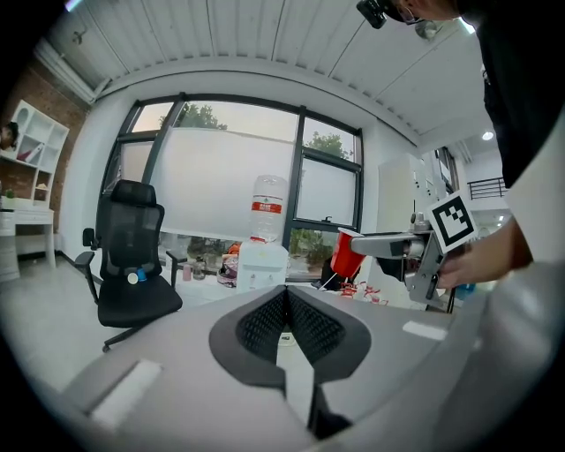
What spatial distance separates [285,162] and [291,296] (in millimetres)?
1514

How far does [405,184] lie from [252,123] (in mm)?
1756

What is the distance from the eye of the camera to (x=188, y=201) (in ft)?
4.026

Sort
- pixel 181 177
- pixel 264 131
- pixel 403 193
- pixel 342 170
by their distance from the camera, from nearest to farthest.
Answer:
1. pixel 403 193
2. pixel 181 177
3. pixel 264 131
4. pixel 342 170

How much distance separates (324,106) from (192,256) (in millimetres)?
2403

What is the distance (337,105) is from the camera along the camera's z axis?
1.278m

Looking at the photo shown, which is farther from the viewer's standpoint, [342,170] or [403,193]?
[342,170]

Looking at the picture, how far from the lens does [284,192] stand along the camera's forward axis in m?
0.860

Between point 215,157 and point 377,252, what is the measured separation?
160.1 centimetres

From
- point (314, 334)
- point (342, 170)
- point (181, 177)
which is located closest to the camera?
point (314, 334)

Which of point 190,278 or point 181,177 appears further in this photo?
point 181,177

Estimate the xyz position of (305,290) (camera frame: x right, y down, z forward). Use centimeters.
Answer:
(1.7, 5.2, 9.9)

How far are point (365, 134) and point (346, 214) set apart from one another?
1201 mm

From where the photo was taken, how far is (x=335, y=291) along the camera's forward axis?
3.928 feet

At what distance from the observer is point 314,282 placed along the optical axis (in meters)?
1.454

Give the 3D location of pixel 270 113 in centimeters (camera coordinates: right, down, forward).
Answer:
(-16.5, -140.8, 137.8)

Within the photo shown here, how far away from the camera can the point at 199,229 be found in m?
1.265

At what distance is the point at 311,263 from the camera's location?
1551 millimetres

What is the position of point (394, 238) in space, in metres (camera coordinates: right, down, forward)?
(0.152, 0.018, 0.153)

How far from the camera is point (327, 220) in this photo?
1.492 metres

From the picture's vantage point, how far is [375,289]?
1.136 m

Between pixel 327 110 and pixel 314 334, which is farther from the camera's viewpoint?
pixel 327 110

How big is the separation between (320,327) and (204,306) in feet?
0.249
